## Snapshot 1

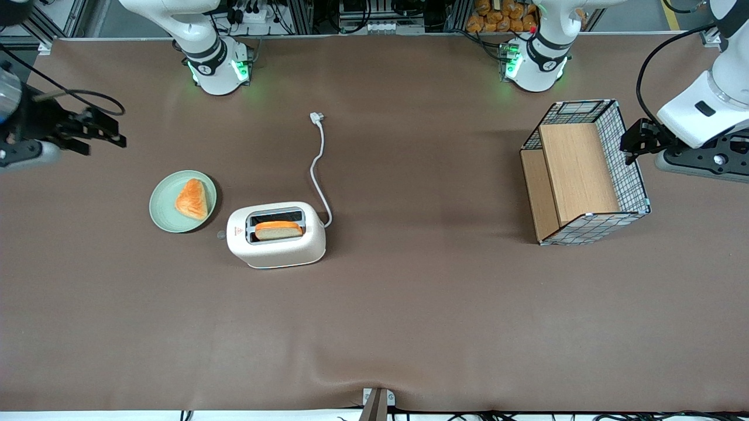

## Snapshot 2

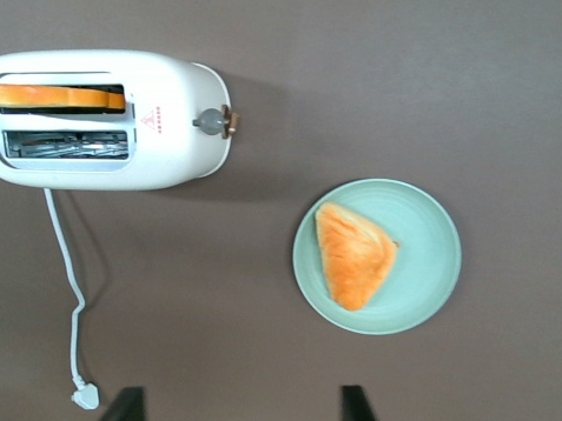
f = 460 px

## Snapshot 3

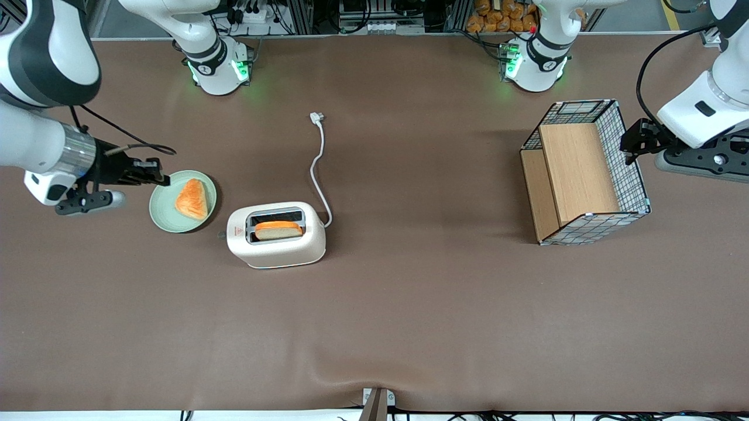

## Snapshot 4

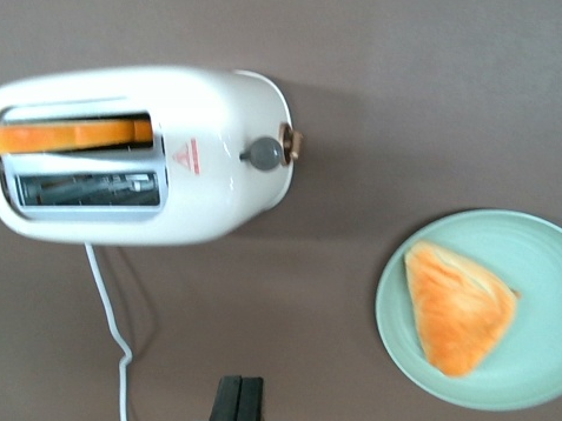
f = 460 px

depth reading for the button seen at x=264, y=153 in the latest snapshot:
0.31 metres
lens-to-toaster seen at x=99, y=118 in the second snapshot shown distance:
0.43 metres
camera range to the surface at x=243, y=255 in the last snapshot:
0.49 metres
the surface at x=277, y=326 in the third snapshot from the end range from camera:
0.61 metres
